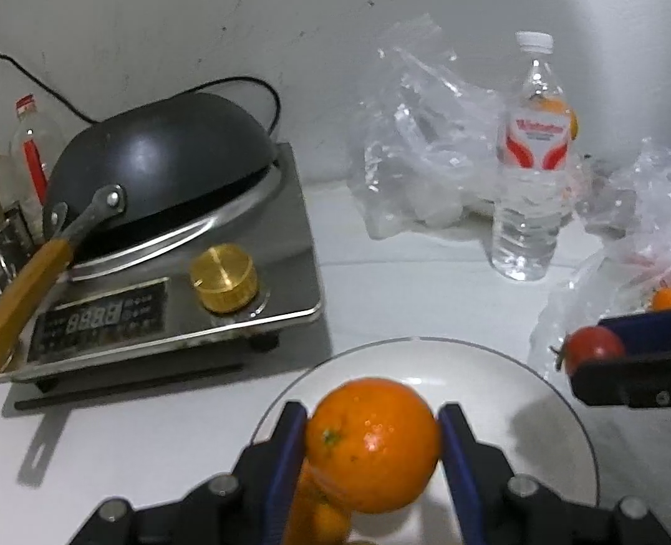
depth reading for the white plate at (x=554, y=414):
17.3 cm.
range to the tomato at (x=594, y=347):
12.0 cm.
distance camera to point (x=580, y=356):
12.2 cm.
